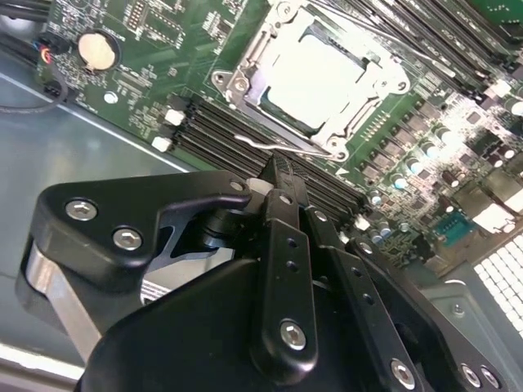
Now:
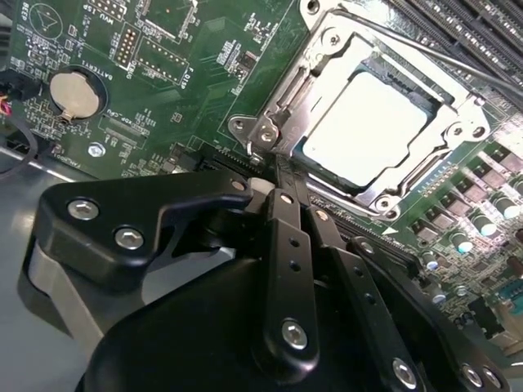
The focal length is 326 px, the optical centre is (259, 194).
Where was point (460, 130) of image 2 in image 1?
[385, 82]
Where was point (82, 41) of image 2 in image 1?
[103, 10]
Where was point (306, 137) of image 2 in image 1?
[270, 87]
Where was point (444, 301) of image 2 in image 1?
[391, 237]
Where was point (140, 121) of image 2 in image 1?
[145, 74]
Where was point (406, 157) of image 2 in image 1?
[347, 104]
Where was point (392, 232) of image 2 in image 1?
[344, 172]
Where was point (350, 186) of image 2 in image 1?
[307, 130]
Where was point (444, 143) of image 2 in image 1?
[376, 94]
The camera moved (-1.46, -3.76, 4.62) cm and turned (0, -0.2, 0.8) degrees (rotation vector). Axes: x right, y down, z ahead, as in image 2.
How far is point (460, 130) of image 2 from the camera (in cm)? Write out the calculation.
In image 1: (385, 82)
Lens distortion: small
Without the rotation = (385, 82) rotated by (0, 0.2, -0.8) degrees = (385, 80)
Parallax in x = 385 - 460 = -75 px
Pixels from centre = 385 - 259 = 126 px
Depth = (focal length × move right - pixels from centre × move ahead) / parallax = (326 × (-1.46) - 126 × 4.62) / (-75) = (-475.96 - 582.12) / (-75) = -1058.08 / (-75) = 14.1 cm
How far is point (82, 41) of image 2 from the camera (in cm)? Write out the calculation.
In image 1: (103, 10)
Lens distortion: small
Without the rotation = (103, 10) rotated by (0, 0.2, -0.8) degrees = (102, 12)
Parallax in y = 12 - 41 = -29 px
Pixels from centre = 12 - 194 = -182 px
Depth = (focal length × move down - pixels from centre × move ahead) / parallax = (326 × (-3.76) - (-182) × 4.62) / (-29) = (-1225.76 - (-840.84)) / (-29) = -384.92 / (-29) = 13.3 cm
